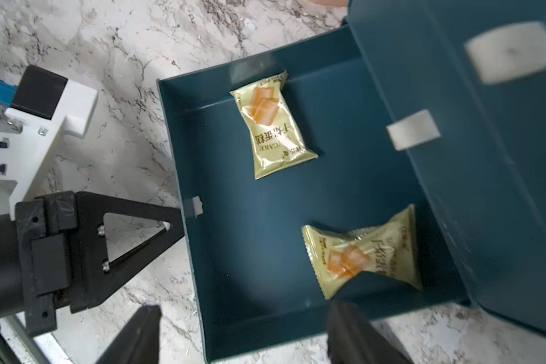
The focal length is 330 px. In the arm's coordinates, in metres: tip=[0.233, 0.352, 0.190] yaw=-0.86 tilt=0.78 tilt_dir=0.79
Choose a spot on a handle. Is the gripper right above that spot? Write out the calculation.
Handle: at (197, 206)
Going straight down, the gripper lands at: (255, 281)
Offset right in the image ≈ -0.043 m
Offset up in the image ≈ 0.051 m
Image right, in the arm's axes = (cos(yaw), sin(yaw)) = (cos(-0.86), sin(-0.86)) = (0.652, -0.758)
Image up, in the arm's axes = (-sin(yaw), cos(yaw)) = (0.758, 0.652)
Move = offset right × image right + offset up × image up = -0.043 × (0.652, -0.758) + 0.051 × (0.758, 0.652) = (0.011, 0.066) m
Goal = tip + move = (0.233, 0.352) + (0.011, 0.066) = (0.244, 0.418) m
Length of the move = √(0.011² + 0.066²) = 0.067 m
Lined up (within 0.02 m)? 0.067 ≥ 0.02, so no
